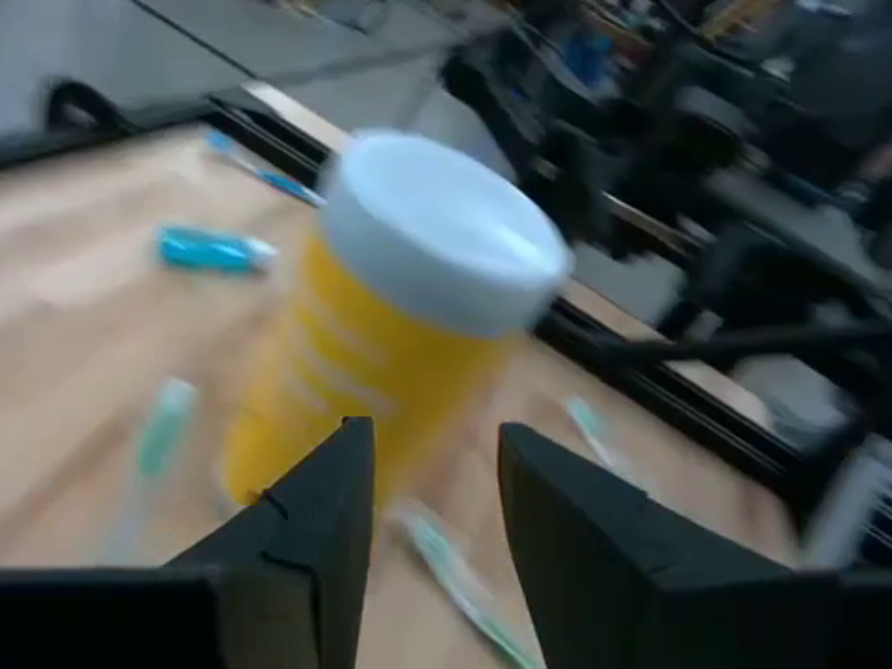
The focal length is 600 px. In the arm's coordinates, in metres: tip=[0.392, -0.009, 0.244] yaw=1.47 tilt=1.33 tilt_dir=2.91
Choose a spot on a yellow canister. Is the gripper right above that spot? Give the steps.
Yellow canister: pixel (387, 307)
Going straight down, the gripper lands: below the picture
Gap right in the picture ≈ 0.012 m
Gap up in the picture ≈ 0.113 m
Picture right, in the arm's axes = (cos(yaw), sin(yaw)) = (cos(1.47), sin(1.47)) = (0.101, 0.995)
Picture up, in the arm's axes = (-sin(yaw), cos(yaw)) = (-0.995, 0.101)
Move = gap right × picture right + gap up × picture up = 0.012 × (0.101, 0.995) + 0.113 × (-0.995, 0.101) = (-0.111, 0.023) m
Goal = tip + move = (0.392, -0.009) + (-0.111, 0.023) = (0.281, 0.014) m
Length of the move = √((-0.111)² + 0.023²) = 0.113 m
Lined up (within 0.02 m)? 0.113 ≥ 0.02, so no
